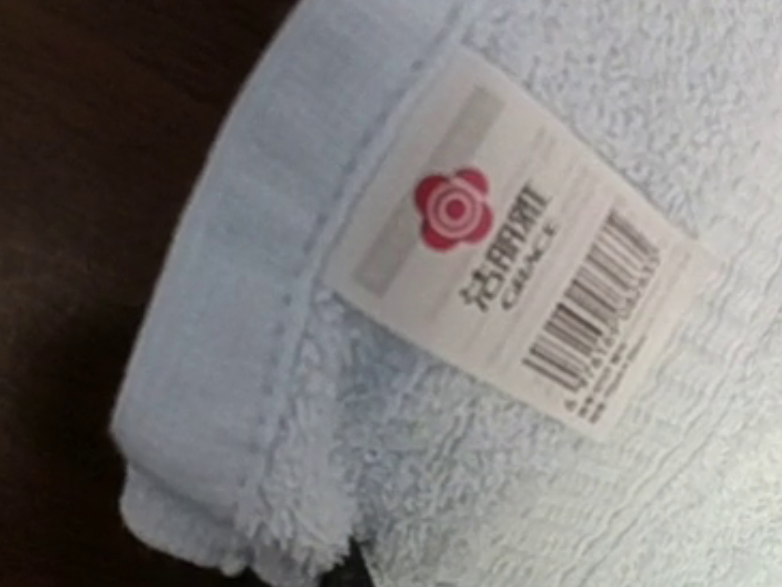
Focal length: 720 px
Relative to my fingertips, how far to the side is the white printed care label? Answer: 0.022 metres to the right
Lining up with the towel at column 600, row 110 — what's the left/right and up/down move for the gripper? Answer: 0.036 metres to the right and 0.063 metres up
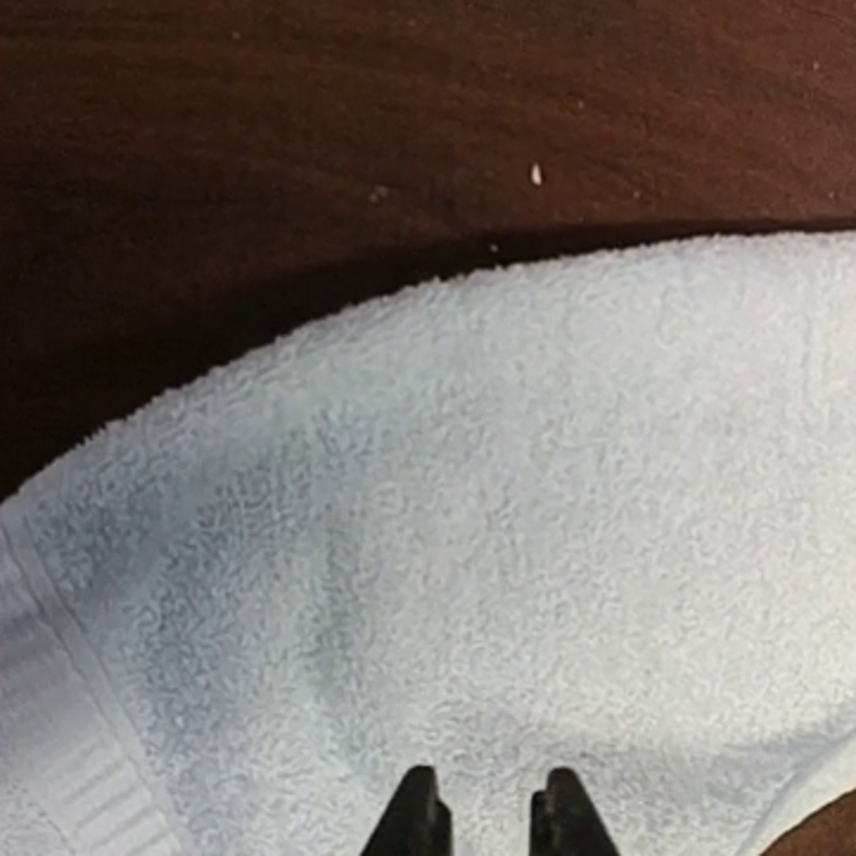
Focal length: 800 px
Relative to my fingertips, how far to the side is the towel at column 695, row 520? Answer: 0.050 metres to the right
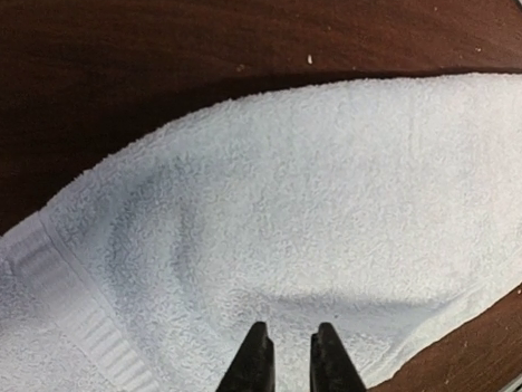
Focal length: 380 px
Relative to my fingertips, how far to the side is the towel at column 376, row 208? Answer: 0.046 metres to the right
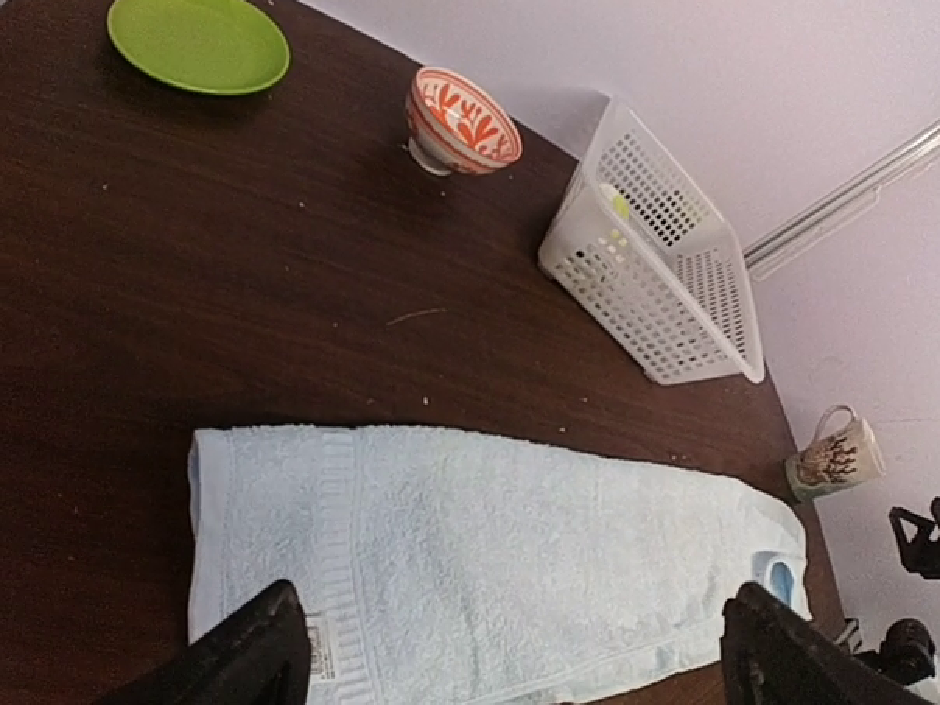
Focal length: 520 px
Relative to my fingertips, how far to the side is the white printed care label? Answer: 0.038 metres to the left
